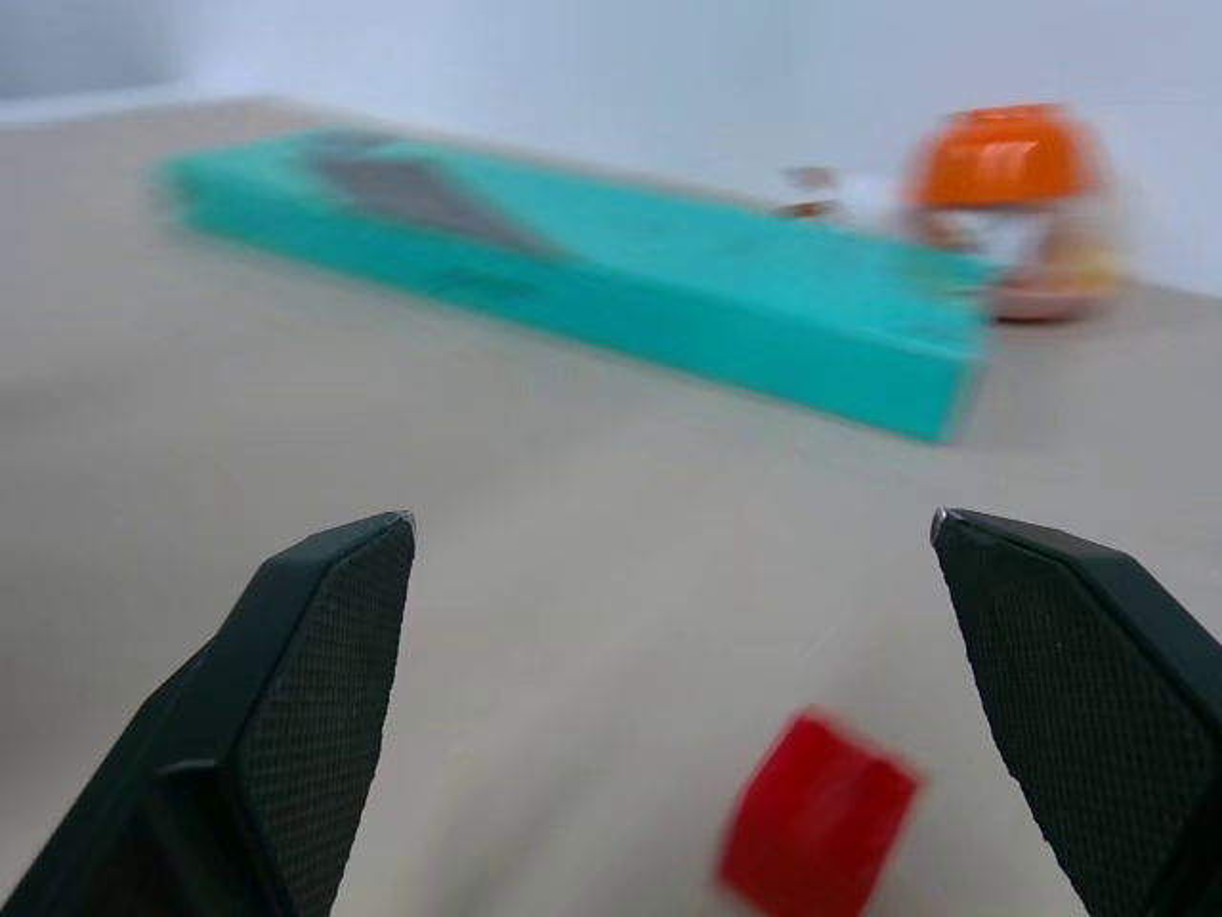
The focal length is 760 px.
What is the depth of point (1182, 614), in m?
0.068
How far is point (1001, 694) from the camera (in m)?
0.085
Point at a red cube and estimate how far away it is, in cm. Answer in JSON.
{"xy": [818, 837], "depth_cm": 14.4}
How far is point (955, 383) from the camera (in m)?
0.321
